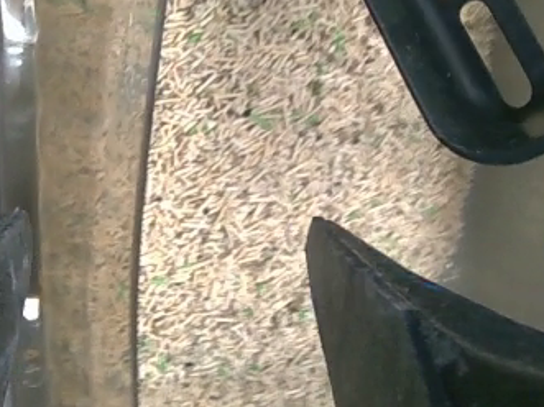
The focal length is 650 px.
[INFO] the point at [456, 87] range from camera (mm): 191
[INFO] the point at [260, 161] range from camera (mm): 265
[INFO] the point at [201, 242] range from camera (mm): 264
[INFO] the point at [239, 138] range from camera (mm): 258
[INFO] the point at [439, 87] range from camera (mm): 192
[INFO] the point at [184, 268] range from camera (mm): 264
